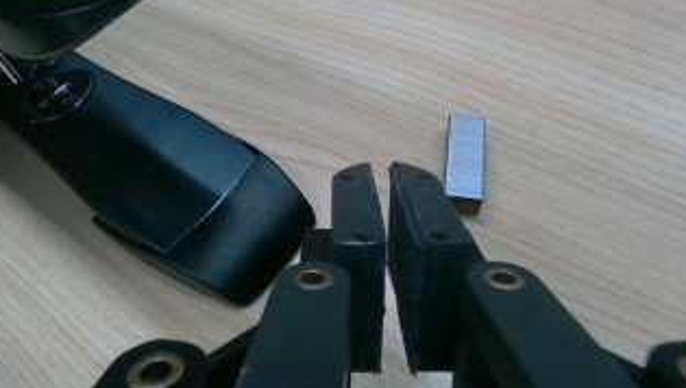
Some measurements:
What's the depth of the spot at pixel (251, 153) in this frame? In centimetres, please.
Around 15.8 cm
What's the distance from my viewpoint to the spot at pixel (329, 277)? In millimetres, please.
Around 68 mm
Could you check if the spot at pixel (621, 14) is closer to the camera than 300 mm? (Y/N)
Y
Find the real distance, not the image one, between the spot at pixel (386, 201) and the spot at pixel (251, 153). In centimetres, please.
Around 4.8 cm
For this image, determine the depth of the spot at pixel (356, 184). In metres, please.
Around 0.088 m
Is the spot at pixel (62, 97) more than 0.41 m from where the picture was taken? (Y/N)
N
